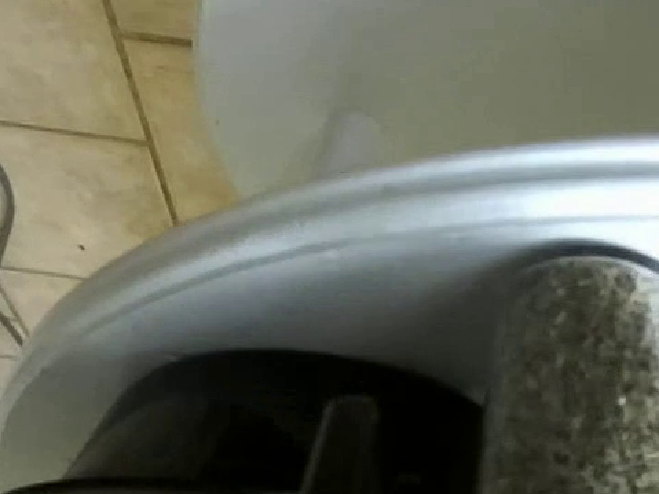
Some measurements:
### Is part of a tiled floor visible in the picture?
Yes, part of a tiled floor is visible.

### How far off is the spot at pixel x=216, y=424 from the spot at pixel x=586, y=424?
~96 millimetres

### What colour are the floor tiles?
Beige or tan

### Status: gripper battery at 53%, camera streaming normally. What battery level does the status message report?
53%

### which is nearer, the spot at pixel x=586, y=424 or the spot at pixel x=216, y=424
The spot at pixel x=586, y=424 is closer to the camera.

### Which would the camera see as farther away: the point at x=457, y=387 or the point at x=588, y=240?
The point at x=457, y=387 is deeper.

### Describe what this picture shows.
A close-up view of a pale, curved, glossy rim with a dark area below it, a speckled grey rounded object at the right, and a tiled floor in the upper left.

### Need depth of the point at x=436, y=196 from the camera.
The depth is 219 millimetres.

